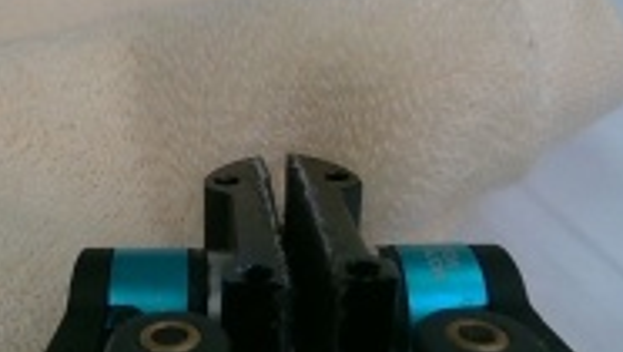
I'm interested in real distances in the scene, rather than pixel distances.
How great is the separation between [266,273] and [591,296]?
0.076 metres

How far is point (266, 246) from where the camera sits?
85 millimetres

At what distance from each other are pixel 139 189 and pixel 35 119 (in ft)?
0.087

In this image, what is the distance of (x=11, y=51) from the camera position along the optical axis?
0.143 metres

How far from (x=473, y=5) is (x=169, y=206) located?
0.194 feet

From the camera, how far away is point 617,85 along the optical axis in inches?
5.67

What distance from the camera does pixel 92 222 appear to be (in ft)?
0.399

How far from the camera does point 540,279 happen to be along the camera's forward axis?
13.5 centimetres

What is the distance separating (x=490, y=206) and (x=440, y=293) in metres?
0.066

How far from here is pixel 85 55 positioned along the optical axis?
138 mm

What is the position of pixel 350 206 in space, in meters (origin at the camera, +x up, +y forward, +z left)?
(-0.004, 0.094, -0.004)

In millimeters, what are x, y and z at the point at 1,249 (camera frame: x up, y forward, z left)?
(-12, 112, 50)

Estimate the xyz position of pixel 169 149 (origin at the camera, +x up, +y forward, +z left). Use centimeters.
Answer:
(0.5, 12.5, 2.5)

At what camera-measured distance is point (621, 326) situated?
13.1 cm

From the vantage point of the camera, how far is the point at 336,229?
0.085m

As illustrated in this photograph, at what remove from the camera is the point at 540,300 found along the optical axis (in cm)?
13.3
